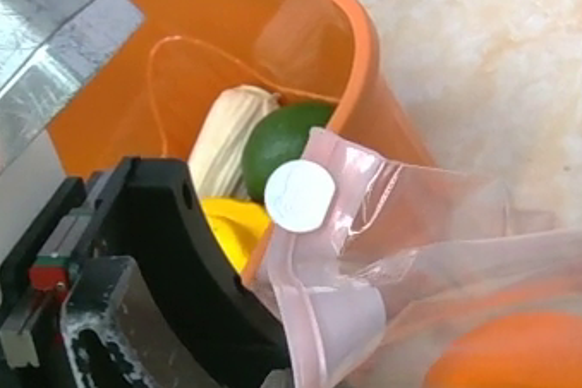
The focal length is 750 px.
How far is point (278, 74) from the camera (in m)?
0.541
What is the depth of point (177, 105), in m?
0.582
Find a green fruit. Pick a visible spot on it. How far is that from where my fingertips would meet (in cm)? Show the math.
Where the fingertips would meet: pixel (299, 386), depth ~ 14.9 cm
Green fruit: pixel (280, 133), depth ~ 50.8 cm
Ahead = object depth - fingertip depth = 50.8 - 14.9 = 35.9 cm
Right of the fingertips ~ -2.3 cm
Down from the fingertips ~ -12.3 cm
Straight-line distance = sqrt(ahead**2 + right**2 + down**2) = sqrt(35.9**2 + (-2.3)**2 + (-12.3)**2) = 38.0 cm
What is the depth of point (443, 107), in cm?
55.0
